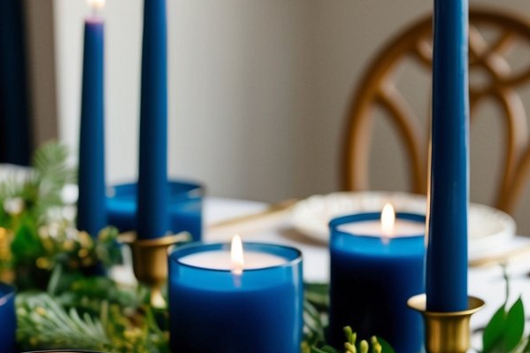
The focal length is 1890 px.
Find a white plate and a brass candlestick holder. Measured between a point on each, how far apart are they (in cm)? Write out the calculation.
White plate: at (352, 203), depth ≈ 168.3 cm
Brass candlestick holder: at (447, 336), depth ≈ 101.0 cm
Offset across the image ≈ 10.7 cm
Depth offset = 168.3 − 101.0 = 67.3 cm
Straight-line distance = √(offset across the image² + depth offset²) = √(10.7² + 67.3²) = 68.1 cm
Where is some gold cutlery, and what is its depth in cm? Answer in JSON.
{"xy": [510, 253], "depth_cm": 153.7}
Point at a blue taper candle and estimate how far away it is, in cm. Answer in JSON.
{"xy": [448, 125], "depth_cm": 98.2}
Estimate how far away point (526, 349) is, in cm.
108.6
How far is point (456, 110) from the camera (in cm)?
98.1
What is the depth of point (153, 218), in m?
1.186
